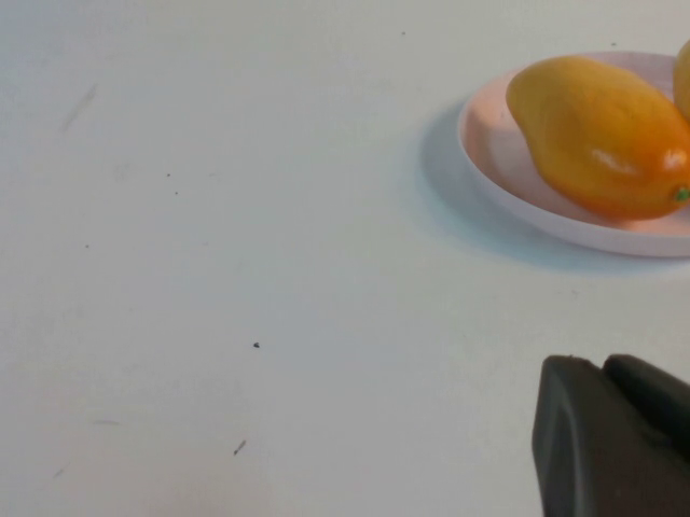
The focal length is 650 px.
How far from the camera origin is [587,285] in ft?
0.99

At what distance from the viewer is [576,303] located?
0.30 m

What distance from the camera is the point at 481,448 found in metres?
0.25

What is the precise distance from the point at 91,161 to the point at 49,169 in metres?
0.03

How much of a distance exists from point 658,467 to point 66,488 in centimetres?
23.9

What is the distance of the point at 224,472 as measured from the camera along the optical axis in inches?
9.95

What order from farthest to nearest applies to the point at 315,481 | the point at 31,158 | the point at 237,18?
the point at 237,18 > the point at 31,158 > the point at 315,481

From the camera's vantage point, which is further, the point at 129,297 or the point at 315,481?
the point at 129,297

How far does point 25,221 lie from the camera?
0.40 meters

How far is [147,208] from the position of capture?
394 millimetres

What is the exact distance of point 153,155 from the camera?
440mm

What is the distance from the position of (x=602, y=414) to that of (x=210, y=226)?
0.31 m

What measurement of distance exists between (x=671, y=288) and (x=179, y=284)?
23.6 cm

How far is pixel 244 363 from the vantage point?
0.961ft

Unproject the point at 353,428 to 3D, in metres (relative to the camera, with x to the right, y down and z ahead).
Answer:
(0.005, 0.065, 0.261)

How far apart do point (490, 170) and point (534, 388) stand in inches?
6.04

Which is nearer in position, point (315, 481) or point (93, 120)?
point (315, 481)

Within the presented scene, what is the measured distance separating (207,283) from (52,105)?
0.893ft

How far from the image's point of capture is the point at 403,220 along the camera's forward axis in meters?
0.36

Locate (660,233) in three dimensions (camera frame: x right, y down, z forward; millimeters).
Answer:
(158, -17, 325)

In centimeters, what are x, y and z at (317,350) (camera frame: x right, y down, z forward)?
(-1.1, 3.8, 29.4)

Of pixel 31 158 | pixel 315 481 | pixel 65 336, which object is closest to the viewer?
pixel 315 481
